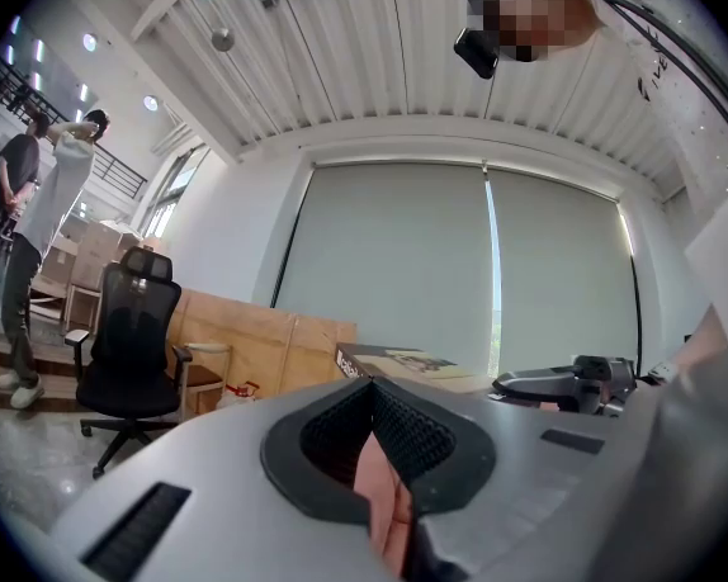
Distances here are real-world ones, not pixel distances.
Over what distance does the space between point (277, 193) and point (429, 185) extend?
1352mm

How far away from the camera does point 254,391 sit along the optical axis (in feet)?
3.136

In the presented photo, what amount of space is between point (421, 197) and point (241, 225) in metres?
1.618

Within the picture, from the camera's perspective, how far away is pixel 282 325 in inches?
45.61

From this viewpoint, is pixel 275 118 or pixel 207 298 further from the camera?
pixel 275 118

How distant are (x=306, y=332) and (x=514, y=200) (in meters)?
1.906

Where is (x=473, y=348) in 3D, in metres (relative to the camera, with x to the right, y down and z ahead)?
(0.712, 0.377, 1.117)

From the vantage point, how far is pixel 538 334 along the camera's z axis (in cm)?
101.7

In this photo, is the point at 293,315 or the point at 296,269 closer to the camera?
the point at 293,315

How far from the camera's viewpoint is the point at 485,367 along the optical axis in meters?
1.069

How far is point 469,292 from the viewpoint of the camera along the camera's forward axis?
120.2cm

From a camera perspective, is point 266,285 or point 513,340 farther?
point 266,285

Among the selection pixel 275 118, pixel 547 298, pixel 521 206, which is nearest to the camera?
pixel 547 298

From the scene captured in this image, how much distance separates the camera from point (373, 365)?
213mm

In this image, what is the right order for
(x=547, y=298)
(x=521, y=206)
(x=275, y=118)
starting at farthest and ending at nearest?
(x=275, y=118), (x=521, y=206), (x=547, y=298)

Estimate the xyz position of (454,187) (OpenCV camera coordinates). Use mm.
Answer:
(771, -888, 1408)

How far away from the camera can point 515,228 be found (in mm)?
1211

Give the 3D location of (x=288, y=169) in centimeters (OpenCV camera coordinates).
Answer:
(-73.9, -117.6, 159.5)

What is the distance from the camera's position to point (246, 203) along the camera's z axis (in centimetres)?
160.3

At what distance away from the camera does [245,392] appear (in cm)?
90.7

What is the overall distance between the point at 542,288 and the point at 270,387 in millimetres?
1966

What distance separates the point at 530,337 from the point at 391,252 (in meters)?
1.166

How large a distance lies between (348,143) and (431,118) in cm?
81.6
